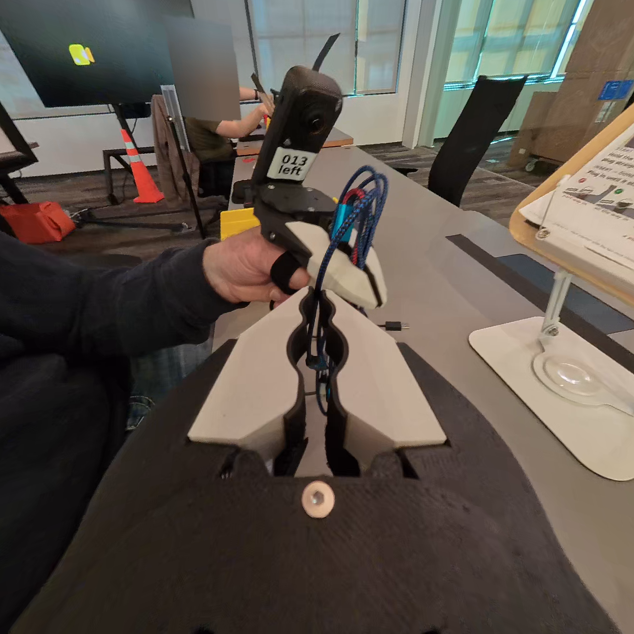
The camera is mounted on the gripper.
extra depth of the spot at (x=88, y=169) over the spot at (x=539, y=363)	3.71 metres
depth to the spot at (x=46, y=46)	2.45 metres
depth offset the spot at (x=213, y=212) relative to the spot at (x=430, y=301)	2.26 metres
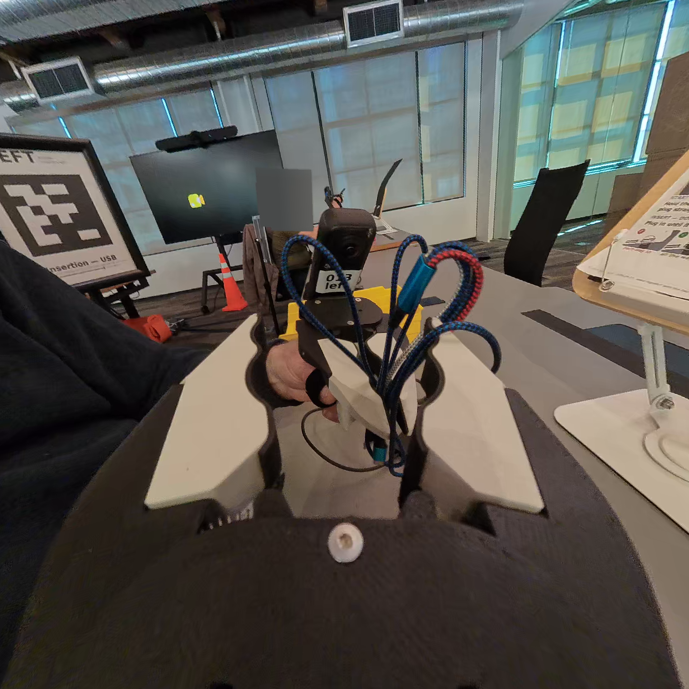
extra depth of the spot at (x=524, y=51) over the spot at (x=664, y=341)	3.43 metres
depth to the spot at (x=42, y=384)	0.27 metres
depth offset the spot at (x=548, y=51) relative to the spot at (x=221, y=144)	0.69 metres
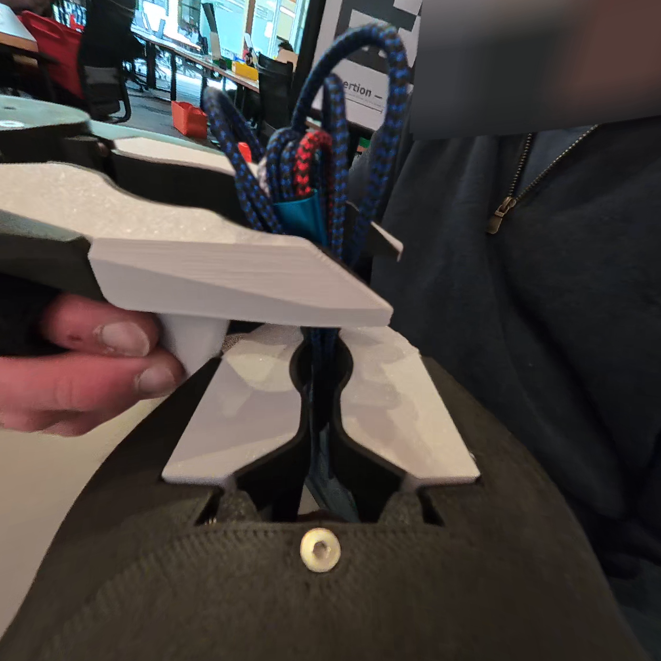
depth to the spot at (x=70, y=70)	1.62 metres
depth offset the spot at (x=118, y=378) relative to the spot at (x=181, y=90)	-4.72 metres
